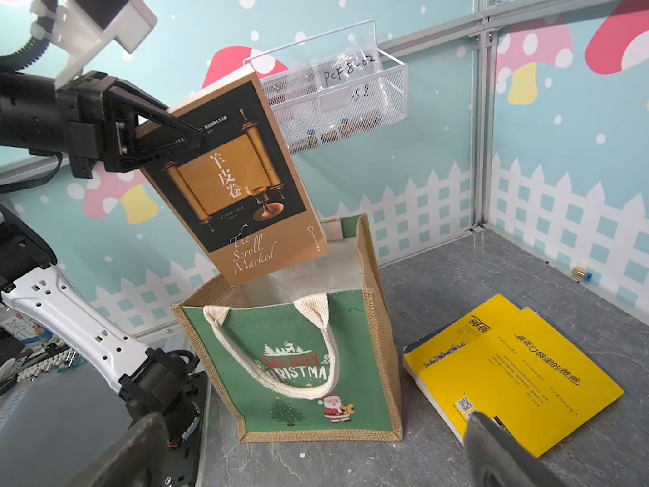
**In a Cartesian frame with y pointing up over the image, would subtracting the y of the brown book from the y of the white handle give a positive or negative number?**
negative

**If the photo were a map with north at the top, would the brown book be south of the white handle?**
no

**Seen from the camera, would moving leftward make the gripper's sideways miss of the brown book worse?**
no

